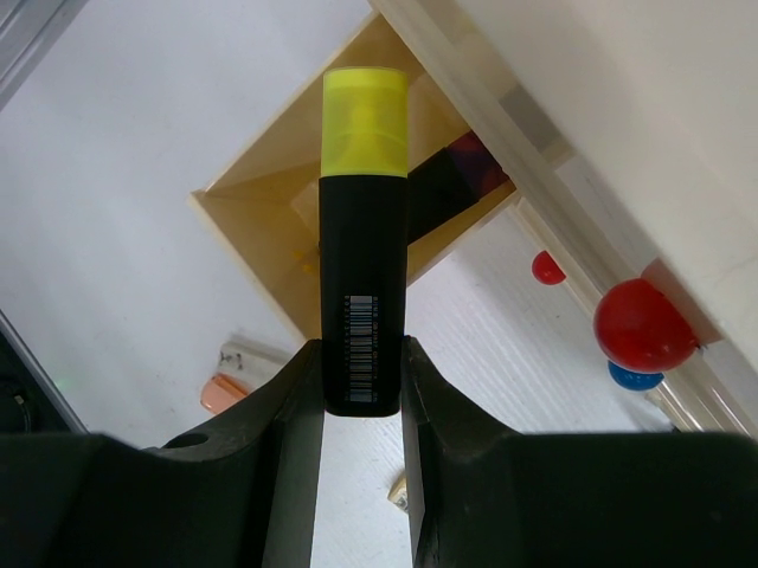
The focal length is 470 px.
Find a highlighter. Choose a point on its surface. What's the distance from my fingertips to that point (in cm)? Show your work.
Where the fingertips would meet: at (364, 348), depth ~ 14.9 cm
Highlighter: at (364, 135), depth ~ 13.4 cm
Forward = object depth - fingertip depth = 13.4 - 14.9 = -1.5 cm
Right of the fingertips ~ 0.0 cm
Down from the fingertips ~ -6.3 cm
Total distance = sqrt(forward**2 + right**2 + down**2) = sqrt((-1.5)**2 + 0.0**2 + (-6.3)**2) = 6.5 cm
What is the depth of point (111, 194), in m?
0.35
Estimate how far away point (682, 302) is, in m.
0.08
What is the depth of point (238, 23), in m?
0.31
